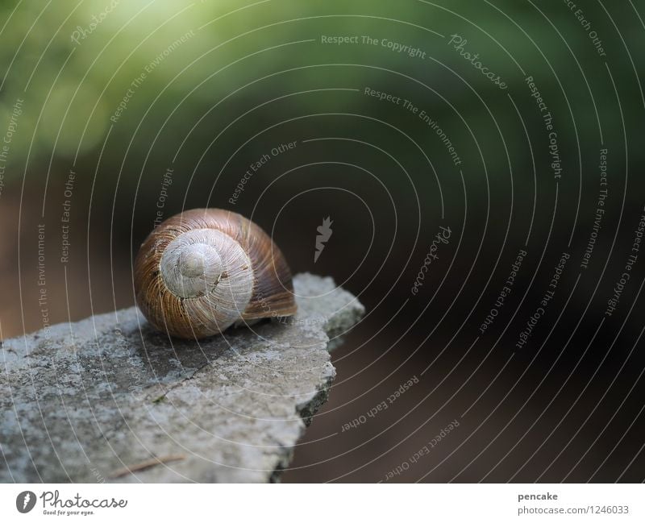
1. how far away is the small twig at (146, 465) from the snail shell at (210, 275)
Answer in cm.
approx. 5.1 cm
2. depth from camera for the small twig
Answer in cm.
approx. 18.7 cm
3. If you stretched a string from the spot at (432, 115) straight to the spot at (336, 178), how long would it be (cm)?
approx. 4.2 cm
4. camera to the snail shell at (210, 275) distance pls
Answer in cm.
approx. 21.8 cm
